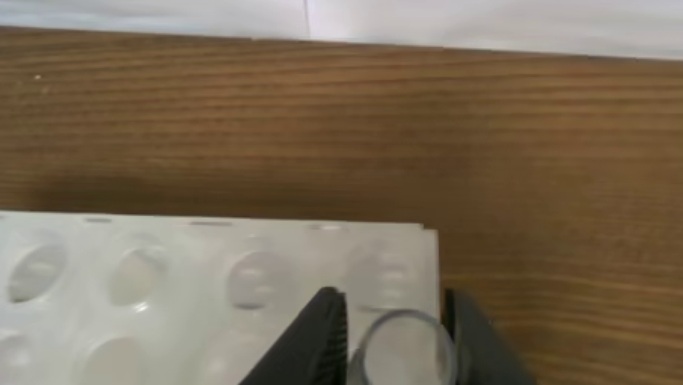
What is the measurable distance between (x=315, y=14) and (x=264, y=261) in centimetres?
18.4

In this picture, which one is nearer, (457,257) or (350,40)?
(457,257)

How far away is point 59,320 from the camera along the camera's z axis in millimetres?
135

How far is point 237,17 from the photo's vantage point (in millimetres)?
283

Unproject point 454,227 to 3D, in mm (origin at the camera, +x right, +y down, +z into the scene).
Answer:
(54, 16, 230)

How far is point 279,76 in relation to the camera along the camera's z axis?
0.280 meters

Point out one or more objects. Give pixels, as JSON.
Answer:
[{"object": "test tube", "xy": [403, 361]}]

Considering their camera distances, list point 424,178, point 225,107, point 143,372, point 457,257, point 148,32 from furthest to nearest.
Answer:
point 148,32, point 225,107, point 424,178, point 457,257, point 143,372

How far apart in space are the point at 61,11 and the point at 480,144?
0.254 m

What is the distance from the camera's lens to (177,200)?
9.72 inches

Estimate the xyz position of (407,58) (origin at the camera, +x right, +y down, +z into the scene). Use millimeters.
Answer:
(39, -79, 282)

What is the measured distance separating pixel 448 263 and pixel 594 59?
0.519ft

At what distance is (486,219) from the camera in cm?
23.1

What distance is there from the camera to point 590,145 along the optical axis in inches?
9.65

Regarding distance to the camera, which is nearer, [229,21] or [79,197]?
[79,197]

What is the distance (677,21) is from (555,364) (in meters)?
0.196

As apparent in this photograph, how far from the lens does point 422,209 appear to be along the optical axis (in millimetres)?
235

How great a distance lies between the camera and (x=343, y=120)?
26.3 centimetres
